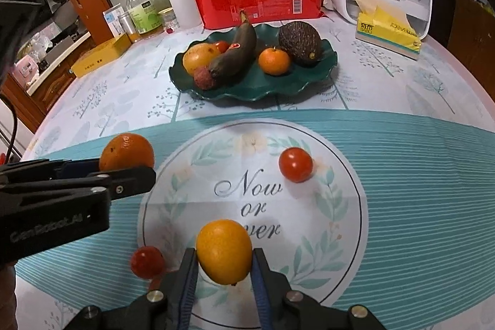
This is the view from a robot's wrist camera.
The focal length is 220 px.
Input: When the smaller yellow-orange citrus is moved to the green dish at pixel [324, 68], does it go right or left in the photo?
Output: right
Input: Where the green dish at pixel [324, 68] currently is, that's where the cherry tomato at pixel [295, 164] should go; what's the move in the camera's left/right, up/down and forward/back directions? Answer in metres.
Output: right: 0.072, up: 0.137, forward: 0.058
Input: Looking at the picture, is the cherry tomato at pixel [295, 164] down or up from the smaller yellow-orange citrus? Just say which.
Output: up
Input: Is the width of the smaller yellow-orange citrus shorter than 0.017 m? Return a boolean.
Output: false
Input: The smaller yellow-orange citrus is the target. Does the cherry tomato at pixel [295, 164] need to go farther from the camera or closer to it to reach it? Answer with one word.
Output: closer
